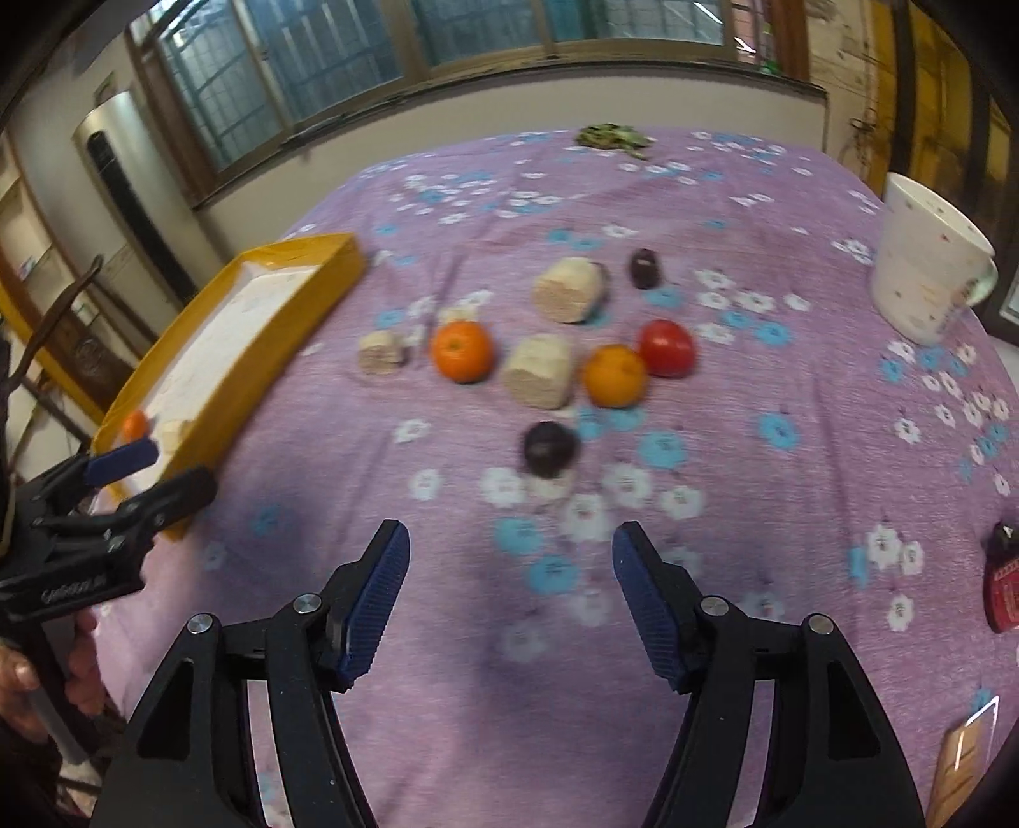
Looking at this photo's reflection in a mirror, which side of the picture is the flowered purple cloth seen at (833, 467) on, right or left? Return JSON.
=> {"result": "left"}
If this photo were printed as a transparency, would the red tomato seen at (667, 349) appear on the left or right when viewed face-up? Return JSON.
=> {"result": "right"}
